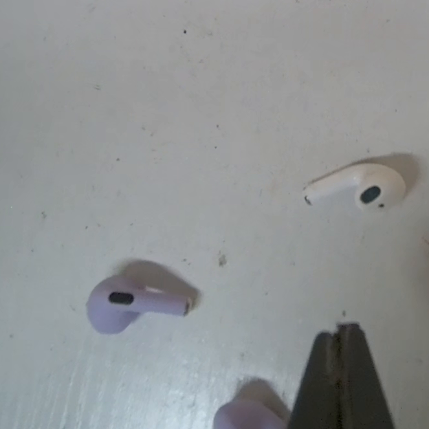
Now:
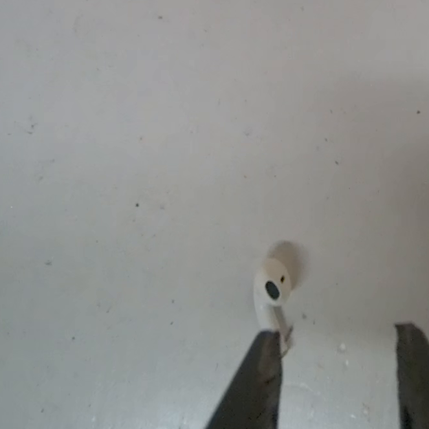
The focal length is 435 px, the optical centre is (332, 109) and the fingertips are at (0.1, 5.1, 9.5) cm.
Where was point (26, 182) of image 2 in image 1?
[80, 12]
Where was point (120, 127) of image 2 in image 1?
out of view
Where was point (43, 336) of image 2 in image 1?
[89, 156]
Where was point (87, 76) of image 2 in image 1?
out of view
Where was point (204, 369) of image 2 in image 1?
[247, 195]
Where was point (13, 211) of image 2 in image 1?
[66, 39]
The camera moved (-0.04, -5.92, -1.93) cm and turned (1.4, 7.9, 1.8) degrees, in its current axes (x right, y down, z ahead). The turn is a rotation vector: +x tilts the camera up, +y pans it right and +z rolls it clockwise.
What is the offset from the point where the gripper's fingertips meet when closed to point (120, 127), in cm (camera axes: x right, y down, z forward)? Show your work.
Match in image 1: out of view, so can't triangulate
Estimated depth ≈ 18.9 cm
Right of the camera = (x - centre x) * depth / focal length = (120 - 332) * 18.9 / 435 = -9.2 cm
Down from the camera = (y - centre y) * depth / focal length = (127 - 109) * 18.9 / 435 = 0.8 cm
From the fingertips = (right, down, depth) - fingertips = (-9.2, 0.8, 18.9) - (0.1, 5.1, 9.5) = (-9.3, -4.3, 9.4) cm
Between the fingers? no
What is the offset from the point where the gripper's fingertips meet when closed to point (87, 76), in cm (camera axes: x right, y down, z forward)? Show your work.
Match in image 1: out of view, so can't triangulate
Estimated depth ≈ 19.7 cm
Right of the camera = (x - centre x) * depth / focal length = (87 - 332) * 19.7 / 435 = -11.1 cm
Down from the camera = (y - centre y) * depth / focal length = (76 - 109) * 19.7 / 435 = -1.5 cm
From the fingertips = (right, down, depth) - fingertips = (-11.1, -1.5, 19.7) - (0.1, 5.1, 9.5) = (-11.2, -6.6, 10.2) cm
Between the fingers? no
